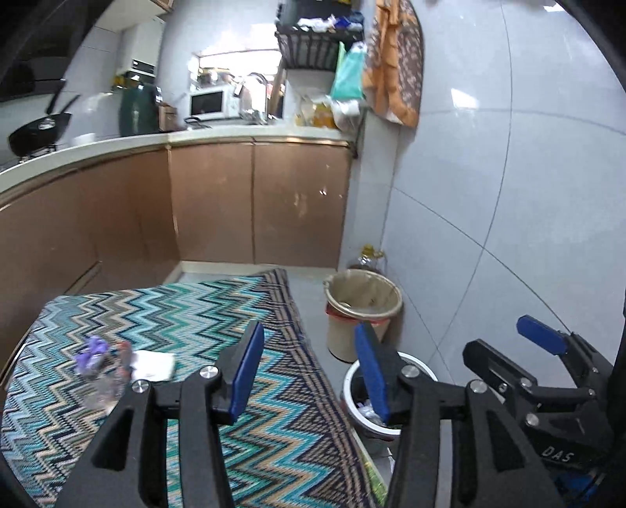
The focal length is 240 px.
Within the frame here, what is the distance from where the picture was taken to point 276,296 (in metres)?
0.423

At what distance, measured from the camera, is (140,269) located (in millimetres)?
832

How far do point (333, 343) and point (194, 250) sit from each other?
89.3cm

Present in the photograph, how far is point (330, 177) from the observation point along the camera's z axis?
106.0cm

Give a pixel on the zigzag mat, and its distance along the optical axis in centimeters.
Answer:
(187, 312), 37.1 centimeters

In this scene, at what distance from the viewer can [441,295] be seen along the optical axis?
55.5cm

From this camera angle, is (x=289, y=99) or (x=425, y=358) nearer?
(x=425, y=358)

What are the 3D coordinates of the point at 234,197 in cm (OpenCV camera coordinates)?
(-36.2, -31.4, 108.7)

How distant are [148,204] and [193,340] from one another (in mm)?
842

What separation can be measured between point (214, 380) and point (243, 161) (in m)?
1.094

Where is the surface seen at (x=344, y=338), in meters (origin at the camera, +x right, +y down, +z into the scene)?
(0.118, 0.258, 0.793)

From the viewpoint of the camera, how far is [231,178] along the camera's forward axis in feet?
3.412

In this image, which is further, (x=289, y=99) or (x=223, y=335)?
(x=289, y=99)

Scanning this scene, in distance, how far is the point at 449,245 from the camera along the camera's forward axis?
1.740ft

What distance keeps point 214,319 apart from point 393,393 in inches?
13.98

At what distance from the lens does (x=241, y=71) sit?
1254 millimetres

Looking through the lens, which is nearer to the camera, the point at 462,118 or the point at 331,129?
the point at 462,118

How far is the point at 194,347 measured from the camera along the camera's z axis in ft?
1.024
